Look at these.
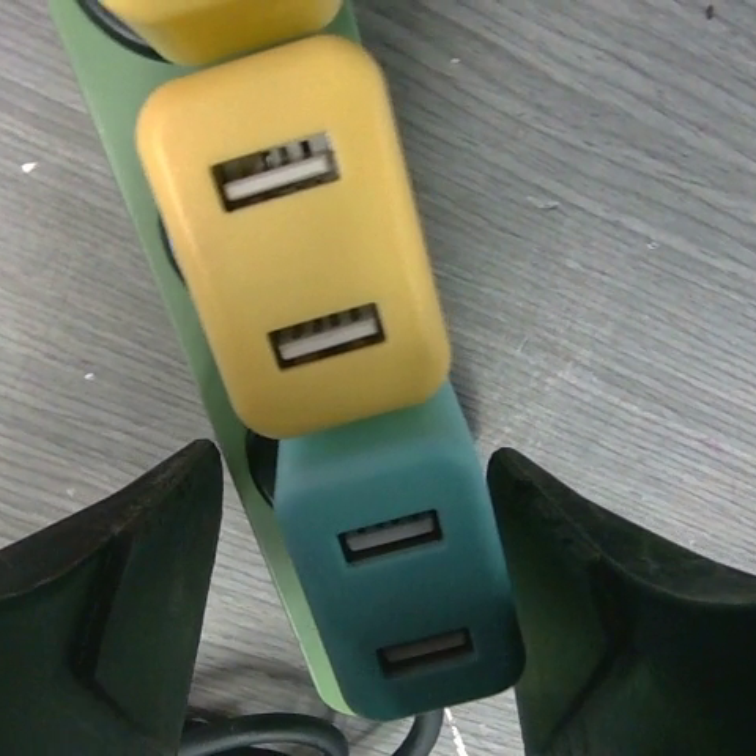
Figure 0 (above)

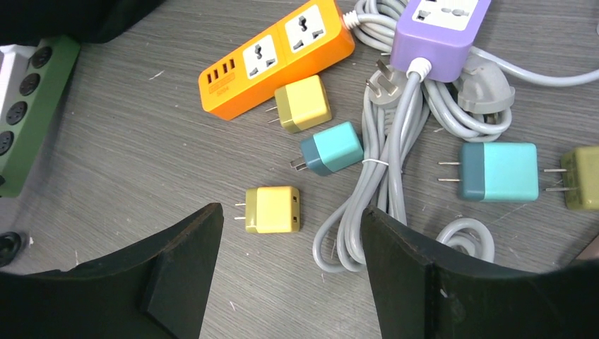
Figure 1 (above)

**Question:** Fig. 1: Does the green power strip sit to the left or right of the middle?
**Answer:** left

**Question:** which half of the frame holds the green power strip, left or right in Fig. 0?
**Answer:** left

